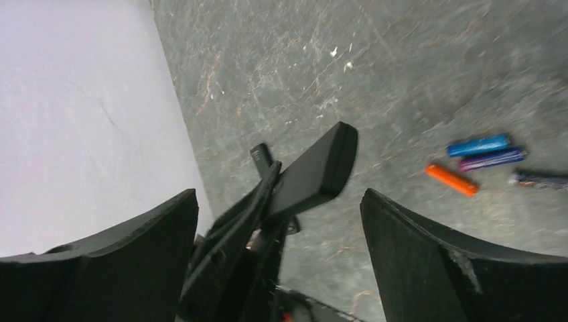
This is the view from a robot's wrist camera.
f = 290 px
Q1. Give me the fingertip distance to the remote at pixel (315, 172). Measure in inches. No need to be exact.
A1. 1

